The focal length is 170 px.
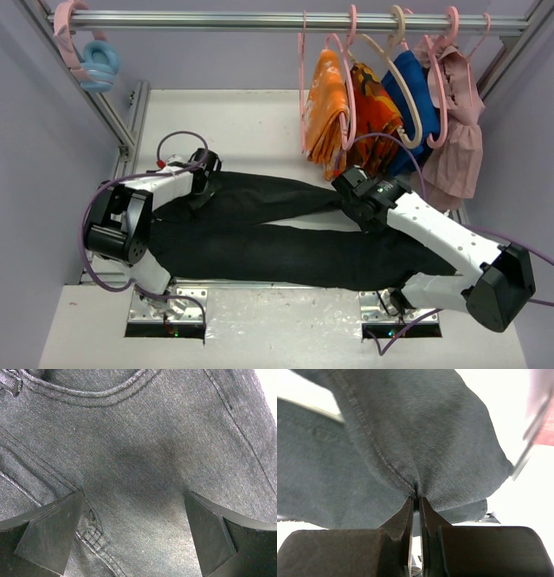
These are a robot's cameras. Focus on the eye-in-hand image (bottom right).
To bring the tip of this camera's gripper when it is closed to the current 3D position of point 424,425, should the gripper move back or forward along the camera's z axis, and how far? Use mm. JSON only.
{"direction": "forward", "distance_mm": 42}

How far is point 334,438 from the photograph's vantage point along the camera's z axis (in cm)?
20.4

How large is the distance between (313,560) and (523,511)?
472mm

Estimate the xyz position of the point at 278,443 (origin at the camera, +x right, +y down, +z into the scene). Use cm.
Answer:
(-15.5, -3.4, 18.7)

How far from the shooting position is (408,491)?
156 mm

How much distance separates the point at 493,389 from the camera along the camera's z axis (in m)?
0.256

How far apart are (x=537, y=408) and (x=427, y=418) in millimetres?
215

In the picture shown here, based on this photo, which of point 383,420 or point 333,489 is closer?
point 383,420

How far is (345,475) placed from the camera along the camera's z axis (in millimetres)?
226

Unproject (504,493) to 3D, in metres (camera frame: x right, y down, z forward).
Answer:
(0.203, 0.046, 0.398)

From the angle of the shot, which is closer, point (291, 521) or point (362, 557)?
point (362, 557)

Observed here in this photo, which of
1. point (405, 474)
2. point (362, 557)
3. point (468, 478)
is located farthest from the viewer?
point (468, 478)

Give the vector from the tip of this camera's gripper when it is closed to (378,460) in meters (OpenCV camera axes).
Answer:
(-0.037, -0.037, 0.020)

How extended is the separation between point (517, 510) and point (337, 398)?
1.453 feet

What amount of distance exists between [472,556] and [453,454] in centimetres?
16.9

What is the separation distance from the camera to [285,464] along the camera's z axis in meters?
0.200

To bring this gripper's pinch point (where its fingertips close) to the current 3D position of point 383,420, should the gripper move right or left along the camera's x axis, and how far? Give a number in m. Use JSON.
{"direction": "left", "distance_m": 0.034}

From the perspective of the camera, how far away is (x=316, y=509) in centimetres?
24.1

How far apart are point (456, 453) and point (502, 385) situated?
15.5 cm

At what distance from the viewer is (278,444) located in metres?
0.187

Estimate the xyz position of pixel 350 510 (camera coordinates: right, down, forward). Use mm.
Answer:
(-97, 52, 246)

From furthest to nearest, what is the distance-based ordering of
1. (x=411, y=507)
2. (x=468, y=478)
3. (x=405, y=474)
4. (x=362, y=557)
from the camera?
(x=468, y=478) → (x=405, y=474) → (x=411, y=507) → (x=362, y=557)

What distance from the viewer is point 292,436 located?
18.9 centimetres

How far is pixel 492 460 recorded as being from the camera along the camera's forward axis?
0.235 m

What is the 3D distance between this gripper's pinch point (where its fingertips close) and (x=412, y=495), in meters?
0.007

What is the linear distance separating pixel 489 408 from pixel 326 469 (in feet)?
0.843

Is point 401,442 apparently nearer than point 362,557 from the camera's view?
No
